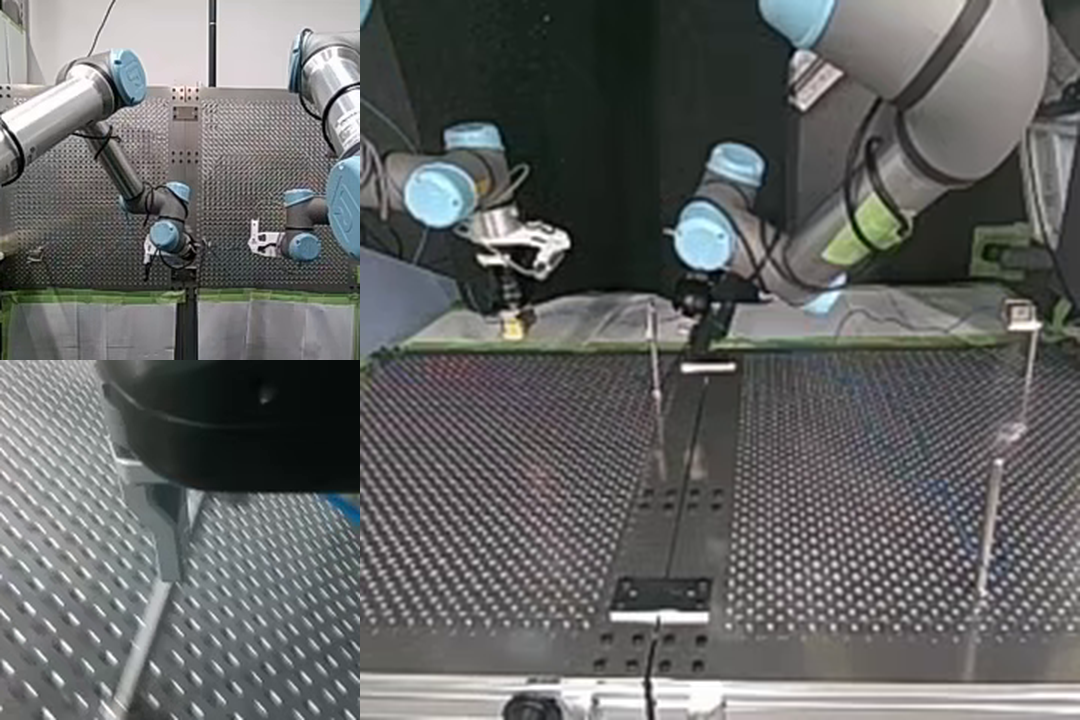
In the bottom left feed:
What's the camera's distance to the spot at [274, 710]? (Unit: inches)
11 inches
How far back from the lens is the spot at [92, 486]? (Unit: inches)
16 inches
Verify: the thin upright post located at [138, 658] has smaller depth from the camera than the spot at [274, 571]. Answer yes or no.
Yes
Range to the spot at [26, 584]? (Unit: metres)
0.30 metres
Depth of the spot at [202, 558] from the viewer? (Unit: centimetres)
38 centimetres
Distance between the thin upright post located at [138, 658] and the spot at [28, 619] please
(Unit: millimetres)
72 millimetres
